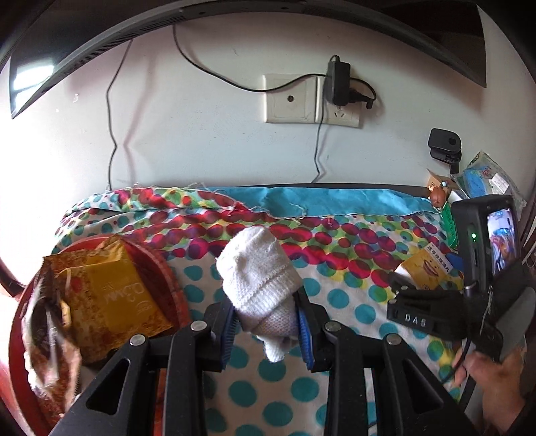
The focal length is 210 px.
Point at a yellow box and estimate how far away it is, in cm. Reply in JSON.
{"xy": [425, 268], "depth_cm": 18.2}
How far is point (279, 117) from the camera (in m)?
0.30
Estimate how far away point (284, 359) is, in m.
0.16
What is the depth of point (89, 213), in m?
0.29
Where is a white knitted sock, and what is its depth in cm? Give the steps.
Pixel: (258, 274)
Edge pixels: (235, 311), (297, 273)
Size in pixels = √((297 − 235)² + (311 − 273)²) = 73 px
True size ≈ 3.5 cm
Distance = focal length × true size / size in pixels = 210 × 3.5 / 73 = 10.1 cm
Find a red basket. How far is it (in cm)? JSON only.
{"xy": [160, 268], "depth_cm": 19.2}
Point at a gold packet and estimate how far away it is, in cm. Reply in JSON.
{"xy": [117, 295], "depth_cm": 16.3}
